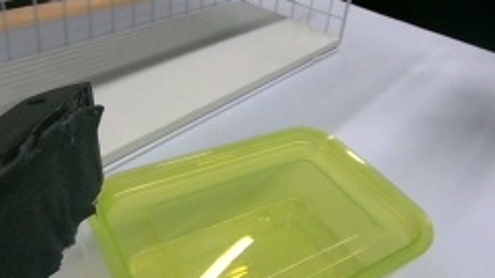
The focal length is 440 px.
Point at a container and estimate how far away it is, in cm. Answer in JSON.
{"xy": [252, 229], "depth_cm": 26.5}
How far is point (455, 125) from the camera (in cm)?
41.5
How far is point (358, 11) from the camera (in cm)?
68.1
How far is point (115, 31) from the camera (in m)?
0.46
